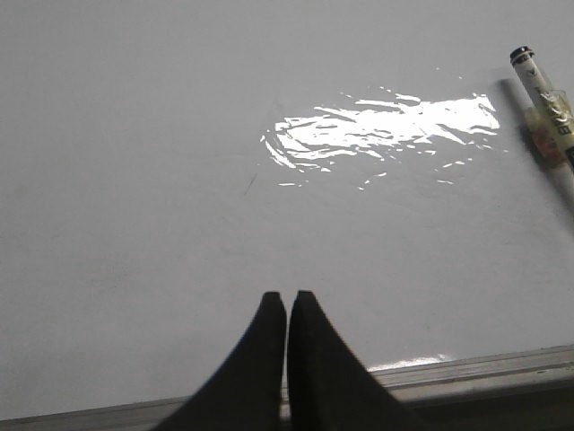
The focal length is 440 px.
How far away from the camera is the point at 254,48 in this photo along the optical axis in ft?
1.044

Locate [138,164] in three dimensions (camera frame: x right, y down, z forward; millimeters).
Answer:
(-95, -21, 283)

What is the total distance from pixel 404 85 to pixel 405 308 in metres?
0.153

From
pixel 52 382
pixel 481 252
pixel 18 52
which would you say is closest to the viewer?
pixel 52 382

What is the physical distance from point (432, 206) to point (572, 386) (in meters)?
0.121

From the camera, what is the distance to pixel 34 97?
0.300m

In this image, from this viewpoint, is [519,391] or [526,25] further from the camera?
[526,25]

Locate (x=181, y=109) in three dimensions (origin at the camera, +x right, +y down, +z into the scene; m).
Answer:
(-0.072, -0.060, 0.299)

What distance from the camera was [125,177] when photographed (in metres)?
0.280

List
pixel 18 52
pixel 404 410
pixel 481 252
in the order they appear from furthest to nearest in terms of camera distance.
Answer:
1. pixel 18 52
2. pixel 481 252
3. pixel 404 410

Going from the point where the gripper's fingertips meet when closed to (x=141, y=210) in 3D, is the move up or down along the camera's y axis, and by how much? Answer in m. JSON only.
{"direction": "up", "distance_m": 0.025}

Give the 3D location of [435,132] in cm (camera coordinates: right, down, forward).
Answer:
(9.9, -4.4, 29.8)

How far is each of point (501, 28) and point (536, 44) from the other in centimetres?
2.7

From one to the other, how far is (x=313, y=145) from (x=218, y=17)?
0.125 meters

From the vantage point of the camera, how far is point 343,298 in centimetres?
25.5

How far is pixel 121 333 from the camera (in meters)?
0.246

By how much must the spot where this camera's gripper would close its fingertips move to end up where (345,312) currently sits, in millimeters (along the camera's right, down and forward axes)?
(34, 32, 136)

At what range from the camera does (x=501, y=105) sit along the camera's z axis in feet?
1.010

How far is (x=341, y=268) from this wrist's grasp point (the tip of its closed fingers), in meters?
0.149

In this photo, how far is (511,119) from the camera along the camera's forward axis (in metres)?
0.304

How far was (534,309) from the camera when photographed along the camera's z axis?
0.254 meters

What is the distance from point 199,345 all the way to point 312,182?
11.7 cm

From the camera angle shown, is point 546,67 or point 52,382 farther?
point 546,67

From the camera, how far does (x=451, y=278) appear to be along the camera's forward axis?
0.853 ft

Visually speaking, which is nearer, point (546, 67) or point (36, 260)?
point (36, 260)

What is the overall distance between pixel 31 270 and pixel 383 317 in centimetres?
20.3

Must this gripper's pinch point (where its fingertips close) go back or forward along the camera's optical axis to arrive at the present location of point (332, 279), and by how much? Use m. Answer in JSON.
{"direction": "forward", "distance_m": 0.143}
